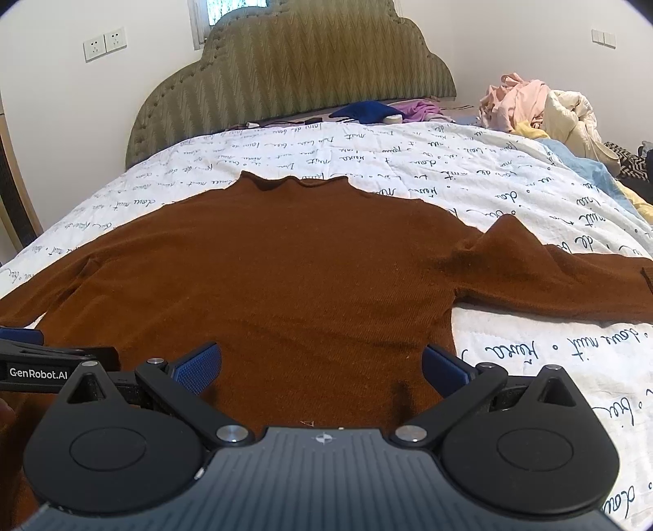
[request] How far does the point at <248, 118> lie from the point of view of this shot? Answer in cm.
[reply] 114.5
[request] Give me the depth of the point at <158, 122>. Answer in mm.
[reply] 925
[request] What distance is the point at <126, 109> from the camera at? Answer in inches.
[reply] 33.3
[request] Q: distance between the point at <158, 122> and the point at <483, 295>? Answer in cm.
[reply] 118.7
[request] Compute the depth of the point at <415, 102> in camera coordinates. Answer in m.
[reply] 0.980
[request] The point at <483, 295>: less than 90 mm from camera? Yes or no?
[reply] No
